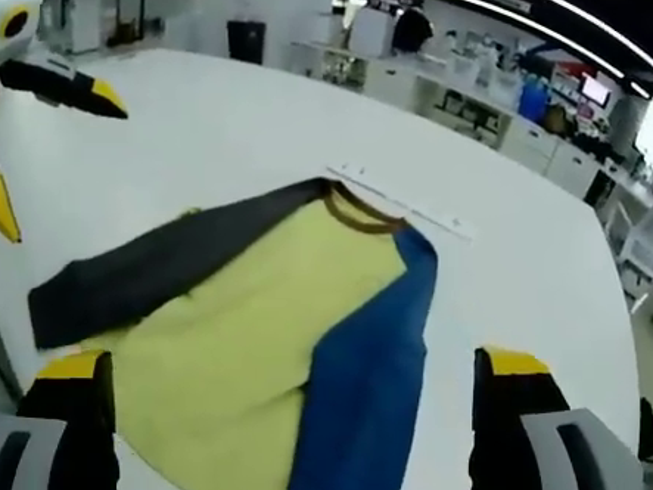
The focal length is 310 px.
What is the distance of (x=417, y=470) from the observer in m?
0.218

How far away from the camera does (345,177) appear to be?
1.842 feet

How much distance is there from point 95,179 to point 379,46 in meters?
2.365

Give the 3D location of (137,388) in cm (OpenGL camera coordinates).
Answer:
(-15.9, -13.1, -21.6)

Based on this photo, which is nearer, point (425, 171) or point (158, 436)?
point (158, 436)

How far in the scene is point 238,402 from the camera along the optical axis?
0.237 meters

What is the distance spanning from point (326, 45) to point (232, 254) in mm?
2561

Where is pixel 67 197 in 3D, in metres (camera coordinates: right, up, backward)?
(-0.414, 0.069, -0.370)

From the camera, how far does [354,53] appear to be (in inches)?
85.57

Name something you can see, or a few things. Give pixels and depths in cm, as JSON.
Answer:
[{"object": "dark sleeve", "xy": [159, 276], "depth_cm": 29.1}, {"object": "thin pale strip", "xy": [403, 199], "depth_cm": 54.0}]

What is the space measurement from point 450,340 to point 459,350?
17 mm

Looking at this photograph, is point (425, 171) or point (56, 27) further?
point (56, 27)

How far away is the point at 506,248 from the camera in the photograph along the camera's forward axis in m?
0.494

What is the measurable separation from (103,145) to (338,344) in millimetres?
592

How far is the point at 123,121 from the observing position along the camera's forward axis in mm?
593

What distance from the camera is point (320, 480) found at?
0.199m

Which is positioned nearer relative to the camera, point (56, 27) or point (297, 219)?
point (297, 219)

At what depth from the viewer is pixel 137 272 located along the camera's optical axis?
28.5 centimetres
